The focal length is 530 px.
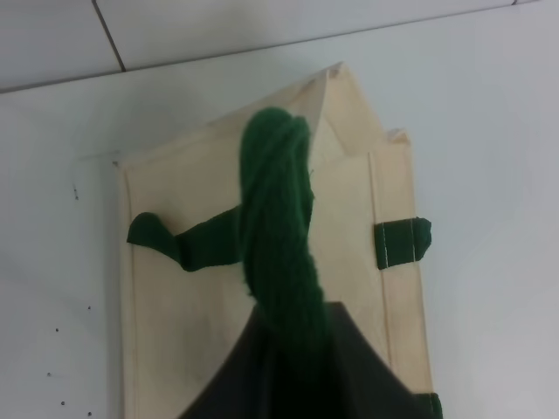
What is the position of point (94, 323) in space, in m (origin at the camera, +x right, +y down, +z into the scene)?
(-0.161, 0.094, 0.454)

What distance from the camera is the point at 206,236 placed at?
43.3cm

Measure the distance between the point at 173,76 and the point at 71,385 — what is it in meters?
0.288

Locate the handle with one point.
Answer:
(278, 227)

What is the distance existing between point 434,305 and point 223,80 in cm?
28.5

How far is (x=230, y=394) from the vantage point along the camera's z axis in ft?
0.276

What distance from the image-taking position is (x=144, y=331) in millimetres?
451

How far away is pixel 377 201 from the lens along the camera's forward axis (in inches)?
18.40

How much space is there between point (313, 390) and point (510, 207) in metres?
0.451

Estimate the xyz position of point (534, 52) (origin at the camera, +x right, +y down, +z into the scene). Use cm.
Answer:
(25.0, -15.9, 53.3)

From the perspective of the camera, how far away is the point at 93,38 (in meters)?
0.448

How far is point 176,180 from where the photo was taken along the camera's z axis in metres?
0.473

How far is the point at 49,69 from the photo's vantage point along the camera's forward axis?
0.473m

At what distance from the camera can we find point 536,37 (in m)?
0.537

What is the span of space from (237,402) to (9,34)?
0.430 metres
